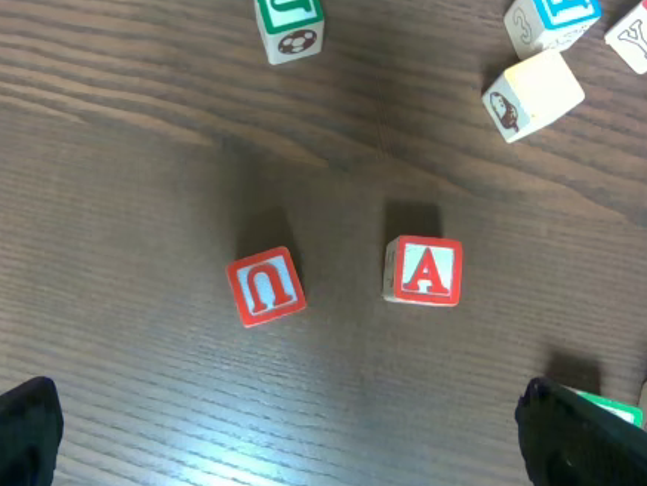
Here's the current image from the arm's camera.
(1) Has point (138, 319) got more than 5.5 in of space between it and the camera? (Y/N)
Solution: Y
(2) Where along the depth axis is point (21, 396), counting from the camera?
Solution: ~81 mm
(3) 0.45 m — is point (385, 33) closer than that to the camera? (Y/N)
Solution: Y
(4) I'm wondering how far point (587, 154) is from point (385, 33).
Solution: ~127 mm
